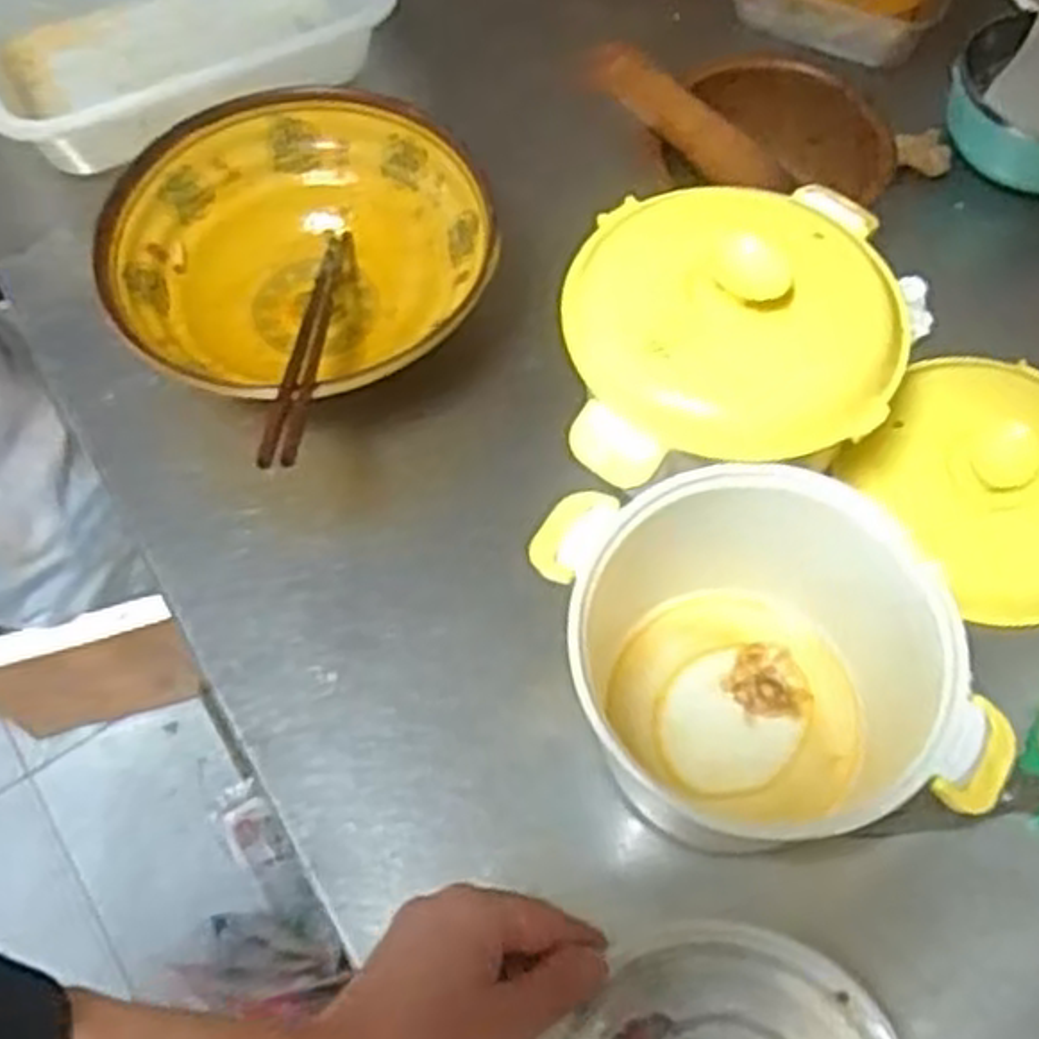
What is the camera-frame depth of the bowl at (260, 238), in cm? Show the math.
Edge pixels: (92, 245), (499, 245)
Actual size parallel to the image plane ≈ 24.4 cm
Size in pixels = 499 - 92 = 407 px
Focal length ≈ 1190 px
Distance from the camera = focal length × actual size / size in pixels = 1190 × 24.4 / 407 = 71.3 cm
